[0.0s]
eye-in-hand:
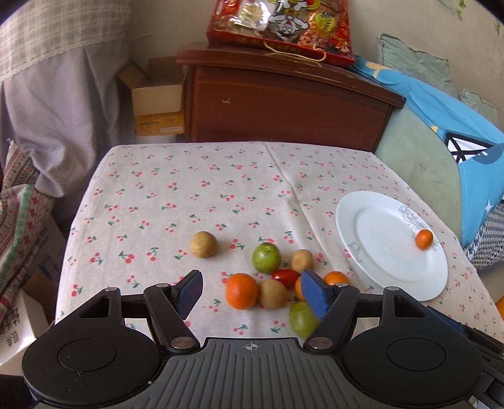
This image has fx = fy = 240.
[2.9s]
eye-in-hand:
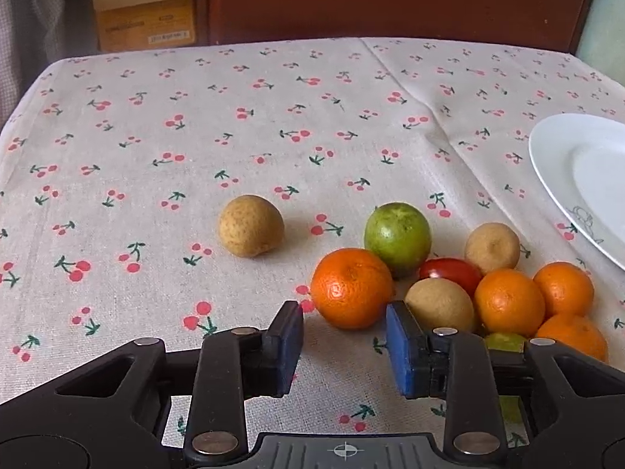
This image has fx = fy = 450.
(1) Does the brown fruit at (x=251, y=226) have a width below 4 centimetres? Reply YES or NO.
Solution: YES
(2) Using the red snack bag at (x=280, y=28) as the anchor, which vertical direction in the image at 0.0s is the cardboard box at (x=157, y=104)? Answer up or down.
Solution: down
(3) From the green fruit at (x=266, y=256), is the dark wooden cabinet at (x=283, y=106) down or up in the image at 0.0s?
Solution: up
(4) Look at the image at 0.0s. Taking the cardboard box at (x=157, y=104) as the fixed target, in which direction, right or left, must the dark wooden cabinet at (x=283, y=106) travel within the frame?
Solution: left
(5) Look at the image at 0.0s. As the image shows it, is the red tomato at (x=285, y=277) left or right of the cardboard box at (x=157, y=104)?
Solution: right
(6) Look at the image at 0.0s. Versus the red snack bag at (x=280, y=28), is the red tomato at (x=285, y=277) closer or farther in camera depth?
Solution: closer
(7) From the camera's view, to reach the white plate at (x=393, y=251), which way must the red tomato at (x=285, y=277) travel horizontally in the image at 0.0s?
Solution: right
